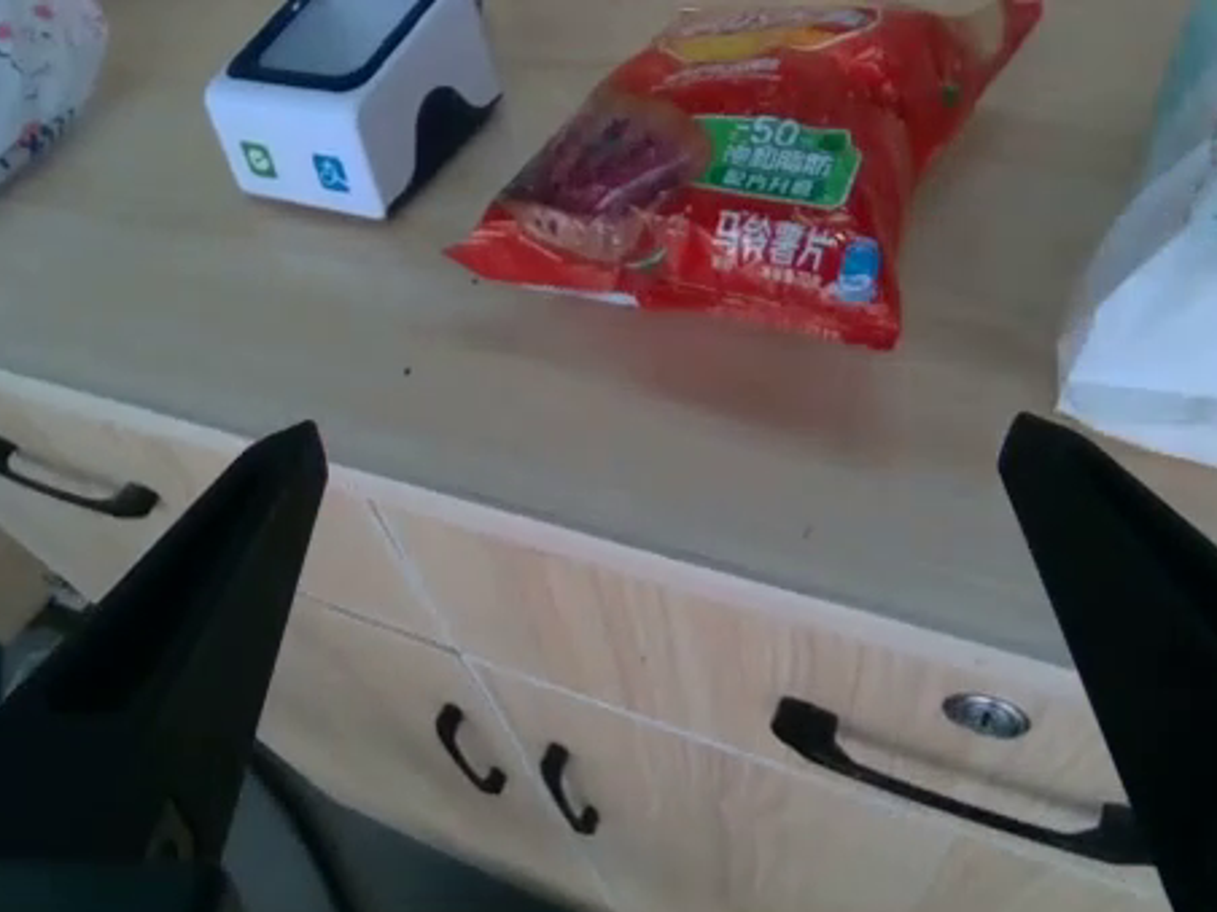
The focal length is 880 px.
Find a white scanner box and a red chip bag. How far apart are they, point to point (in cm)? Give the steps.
White scanner box: pixel (345, 100), depth ≈ 36.2 cm
Red chip bag: pixel (749, 165), depth ≈ 28.1 cm
Gap in the image plane ≈ 16.5 cm
Depth gap = 36.2 - 28.1 = 8.1 cm
Straight-line distance = sqrt(gap in the image plane^2 + depth gap^2) = sqrt(16.5^2 + 8.1^2) = 18.4 cm
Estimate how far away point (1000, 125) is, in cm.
36.2
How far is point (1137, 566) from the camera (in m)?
0.093
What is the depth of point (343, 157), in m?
0.378
